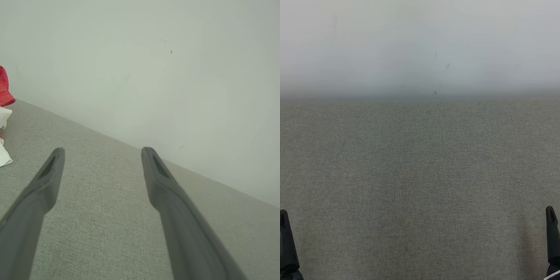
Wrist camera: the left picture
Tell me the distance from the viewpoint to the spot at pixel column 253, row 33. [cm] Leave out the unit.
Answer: 56
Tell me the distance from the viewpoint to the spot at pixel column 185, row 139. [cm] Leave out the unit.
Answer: 66
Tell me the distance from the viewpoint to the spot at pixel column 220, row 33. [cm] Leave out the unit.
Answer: 55
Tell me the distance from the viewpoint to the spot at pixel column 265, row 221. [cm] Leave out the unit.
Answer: 47
